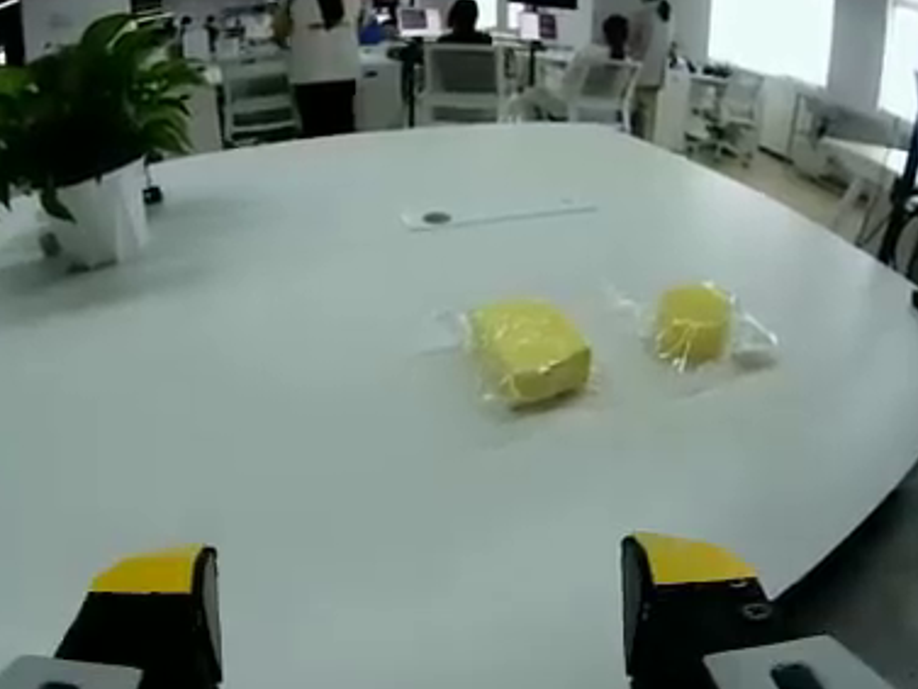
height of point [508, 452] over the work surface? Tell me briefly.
Point [508, 452] is 0.0cm above the work surface.
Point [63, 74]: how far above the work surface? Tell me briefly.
Point [63, 74] is 27.0cm above the work surface.
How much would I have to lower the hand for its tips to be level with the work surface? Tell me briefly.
The tool tip's height over the work surface is 16.2cm.
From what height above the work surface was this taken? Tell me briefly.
The lens's height over the work surface is 27.0cm.
